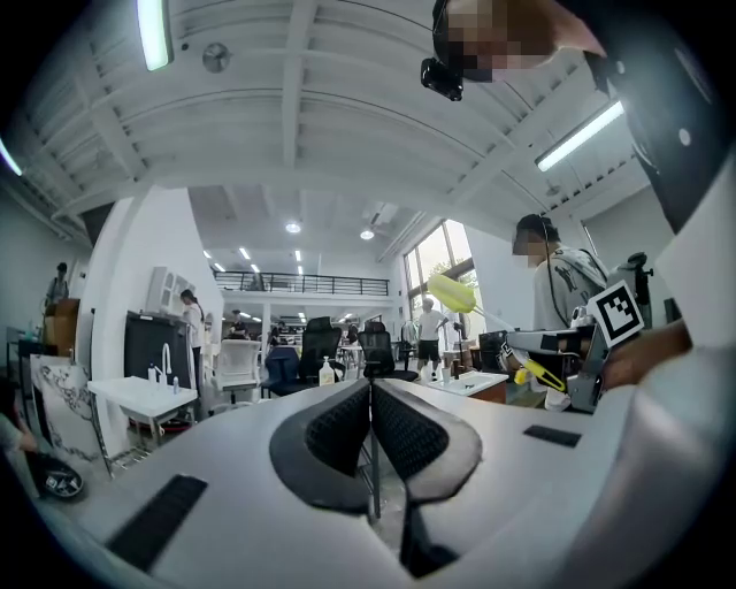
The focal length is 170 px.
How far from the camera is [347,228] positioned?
689.1 centimetres

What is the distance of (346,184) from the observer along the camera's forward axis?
1508 mm

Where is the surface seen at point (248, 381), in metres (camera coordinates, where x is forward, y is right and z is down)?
(1.570, -1.315, 0.956)

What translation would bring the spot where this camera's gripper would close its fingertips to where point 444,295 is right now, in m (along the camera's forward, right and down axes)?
(0.172, 0.122, -0.053)

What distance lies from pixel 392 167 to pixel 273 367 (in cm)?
259.2

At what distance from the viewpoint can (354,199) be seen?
17.913 feet

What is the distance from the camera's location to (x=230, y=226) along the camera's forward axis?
5768 millimetres

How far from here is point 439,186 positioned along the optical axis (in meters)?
1.806

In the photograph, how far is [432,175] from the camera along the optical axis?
1.649 m

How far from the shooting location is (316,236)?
7.115 metres

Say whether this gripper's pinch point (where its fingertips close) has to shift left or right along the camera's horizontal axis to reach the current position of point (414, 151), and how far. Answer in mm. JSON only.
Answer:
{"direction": "right", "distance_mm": 439}

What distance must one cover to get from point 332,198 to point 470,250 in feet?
15.187

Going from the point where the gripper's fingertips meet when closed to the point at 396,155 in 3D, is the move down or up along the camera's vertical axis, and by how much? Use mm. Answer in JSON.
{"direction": "up", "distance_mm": 1424}

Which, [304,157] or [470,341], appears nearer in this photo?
[304,157]

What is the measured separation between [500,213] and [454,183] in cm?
110.6

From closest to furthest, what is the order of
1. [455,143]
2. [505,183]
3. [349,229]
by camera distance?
[455,143], [505,183], [349,229]

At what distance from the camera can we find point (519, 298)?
8.796ft

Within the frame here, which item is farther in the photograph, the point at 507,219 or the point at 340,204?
the point at 340,204

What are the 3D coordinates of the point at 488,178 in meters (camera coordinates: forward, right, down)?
(1.431, 1.279, -1.242)

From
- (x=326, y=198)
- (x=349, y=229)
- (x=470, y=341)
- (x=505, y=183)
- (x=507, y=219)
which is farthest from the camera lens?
(x=349, y=229)

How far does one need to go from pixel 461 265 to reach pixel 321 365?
4.324m

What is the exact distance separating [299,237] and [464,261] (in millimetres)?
6309

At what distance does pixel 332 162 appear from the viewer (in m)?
1.437

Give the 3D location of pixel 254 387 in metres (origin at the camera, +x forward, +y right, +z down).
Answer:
(1.583, -1.258, 1.025)

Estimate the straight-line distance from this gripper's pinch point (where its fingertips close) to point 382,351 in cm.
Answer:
226.5

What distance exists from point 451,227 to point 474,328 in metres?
3.034
